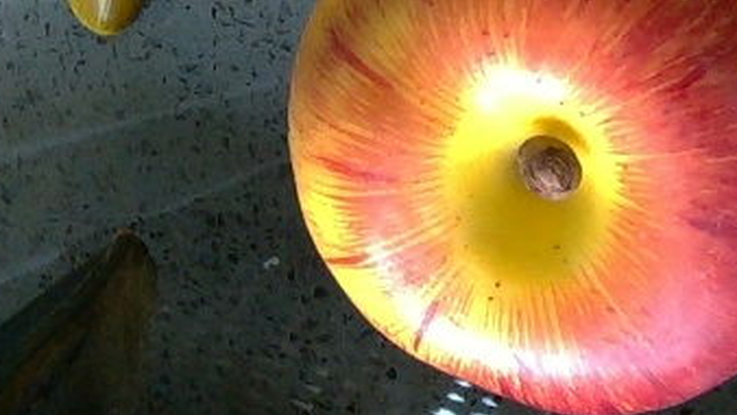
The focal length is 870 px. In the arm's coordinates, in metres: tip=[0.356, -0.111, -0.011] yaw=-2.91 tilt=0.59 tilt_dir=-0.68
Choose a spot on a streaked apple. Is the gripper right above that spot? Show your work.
Streaked apple: pixel (578, 132)
Where the gripper would land: (498, 264)
Error right in the picture ≈ 0.009 m
Error up in the picture ≈ 0.016 m
Picture right, in the arm's axes = (cos(yaw), sin(yaw)) = (cos(-2.91), sin(-2.91)) = (-0.973, -0.230)
Picture up, in the arm's axes = (-sin(yaw), cos(yaw)) = (0.230, -0.973)
Move = error right * picture right + error up * picture up = 0.009 * (-0.973, -0.230) + 0.016 * (0.230, -0.973) = (-0.005, -0.018) m
Goal = tip + move = (0.356, -0.111) + (-0.005, -0.018) = (0.351, -0.129) m
Length of the move = sqrt((-0.005)^2 + (-0.018)^2) = 0.019 m
Lined up (within 0.02 m)? 0.019 < 0.02, so yes
